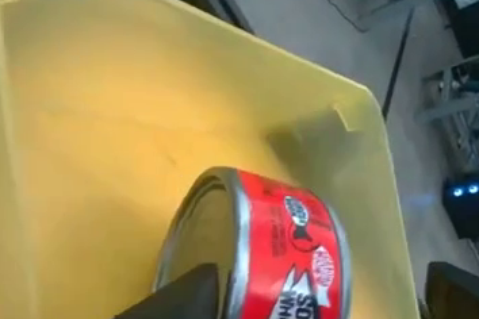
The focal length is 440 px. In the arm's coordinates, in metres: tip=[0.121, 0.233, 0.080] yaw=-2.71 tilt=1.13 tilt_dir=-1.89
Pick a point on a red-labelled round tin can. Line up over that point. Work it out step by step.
Red-labelled round tin can: at (265, 316)
Where the gripper would land: (304, 284)
Offset right in the picture ≈ -0.009 m
Offset up in the picture ≈ -0.008 m
Picture right, in the arm's axes = (cos(yaw), sin(yaw)) = (cos(-2.71), sin(-2.71)) = (-0.908, -0.418)
Picture up, in the arm's axes = (-sin(yaw), cos(yaw)) = (0.418, -0.908)
Move = offset right · picture right + offset up · picture up = -0.009 · (-0.908, -0.418) + (-0.008) · (0.418, -0.908) = (0.005, 0.011) m
Target = tip + move = (0.121, 0.233) + (0.005, 0.011) = (0.126, 0.244) m
Length of the move = √(0.005² + 0.011²) = 0.012 m
Lined up before the move (within 0.02 m)? 0.012 < 0.02, so yes
